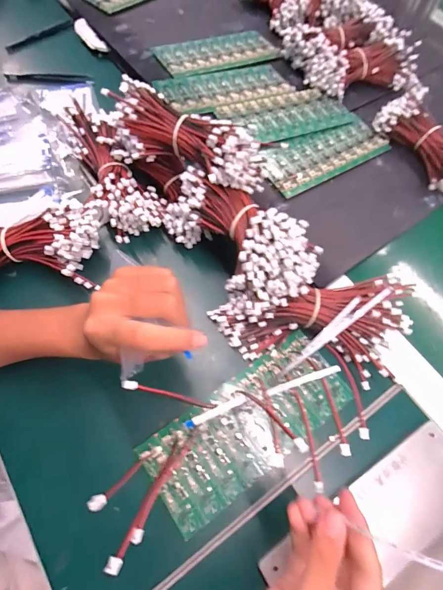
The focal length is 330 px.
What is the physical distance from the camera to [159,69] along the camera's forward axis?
0.471m

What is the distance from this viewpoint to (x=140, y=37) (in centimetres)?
51.2

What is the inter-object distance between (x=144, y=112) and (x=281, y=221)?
0.589 ft

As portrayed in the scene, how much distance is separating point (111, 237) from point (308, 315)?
0.257 metres

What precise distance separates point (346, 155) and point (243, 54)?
24.3cm

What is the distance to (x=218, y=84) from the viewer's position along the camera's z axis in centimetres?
46.7

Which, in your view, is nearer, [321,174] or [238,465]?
[238,465]

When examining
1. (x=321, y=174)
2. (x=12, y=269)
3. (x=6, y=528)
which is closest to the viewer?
(x=6, y=528)

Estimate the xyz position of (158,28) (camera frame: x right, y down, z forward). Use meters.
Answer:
(-0.102, -0.435, 0.534)

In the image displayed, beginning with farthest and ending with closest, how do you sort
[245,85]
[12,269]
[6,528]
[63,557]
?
[245,85] > [12,269] > [6,528] > [63,557]

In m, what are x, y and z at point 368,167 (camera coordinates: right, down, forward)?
(0.200, -0.174, 0.445)

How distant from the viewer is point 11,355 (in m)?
0.287

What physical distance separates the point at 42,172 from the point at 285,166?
0.304 metres

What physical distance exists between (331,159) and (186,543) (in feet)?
1.497

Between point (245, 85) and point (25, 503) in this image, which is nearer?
point (25, 503)

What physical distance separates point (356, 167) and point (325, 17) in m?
0.275

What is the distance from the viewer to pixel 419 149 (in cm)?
45.6

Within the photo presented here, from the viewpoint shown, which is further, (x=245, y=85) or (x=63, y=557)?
(x=245, y=85)

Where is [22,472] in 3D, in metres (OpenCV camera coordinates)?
(-0.175, 0.157, 0.288)

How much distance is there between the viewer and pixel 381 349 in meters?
0.326

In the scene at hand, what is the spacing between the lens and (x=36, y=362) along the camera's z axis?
1.036ft

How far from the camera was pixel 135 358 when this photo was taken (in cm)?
20.7

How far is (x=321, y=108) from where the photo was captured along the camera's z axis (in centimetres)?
48.0
